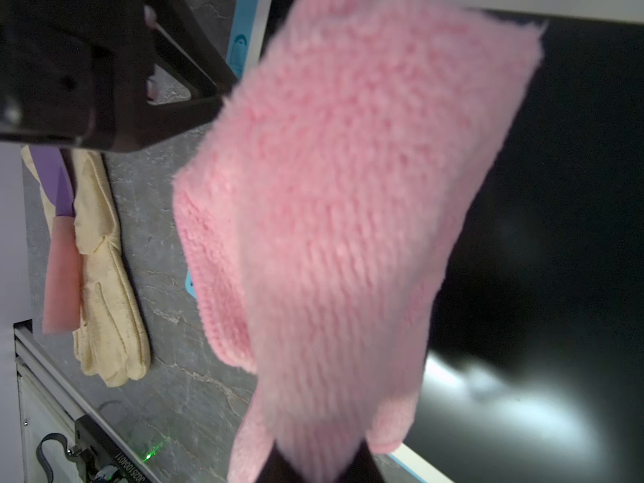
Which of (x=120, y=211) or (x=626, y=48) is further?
(x=120, y=211)

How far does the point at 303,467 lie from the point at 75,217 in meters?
0.299

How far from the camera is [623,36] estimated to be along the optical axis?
83mm

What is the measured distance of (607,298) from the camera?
92mm

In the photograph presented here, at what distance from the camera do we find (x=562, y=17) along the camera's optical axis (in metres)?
0.089

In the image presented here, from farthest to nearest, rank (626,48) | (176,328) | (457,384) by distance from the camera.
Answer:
(176,328), (457,384), (626,48)

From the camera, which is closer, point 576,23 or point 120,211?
point 576,23

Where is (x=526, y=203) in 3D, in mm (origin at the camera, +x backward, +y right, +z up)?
(-98, 72, 12)

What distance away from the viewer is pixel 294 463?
0.064 m

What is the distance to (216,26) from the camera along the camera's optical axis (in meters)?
0.151

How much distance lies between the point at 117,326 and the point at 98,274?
4.7 centimetres

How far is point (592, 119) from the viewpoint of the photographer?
0.088 metres

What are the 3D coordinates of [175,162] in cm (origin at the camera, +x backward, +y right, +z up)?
(-18.1, -10.0, 5.0)

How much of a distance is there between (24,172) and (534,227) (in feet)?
1.631

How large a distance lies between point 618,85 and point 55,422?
585 mm

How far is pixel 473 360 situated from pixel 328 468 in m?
0.078

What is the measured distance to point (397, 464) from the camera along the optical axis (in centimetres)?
13.3

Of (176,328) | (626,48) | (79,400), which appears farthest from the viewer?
(79,400)

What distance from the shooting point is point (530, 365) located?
104 mm

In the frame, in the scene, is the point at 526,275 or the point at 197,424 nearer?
the point at 526,275

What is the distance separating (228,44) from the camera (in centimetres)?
14.9

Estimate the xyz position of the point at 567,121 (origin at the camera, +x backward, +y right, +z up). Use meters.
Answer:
(-0.091, 0.080, 0.037)

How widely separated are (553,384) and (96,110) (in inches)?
6.76
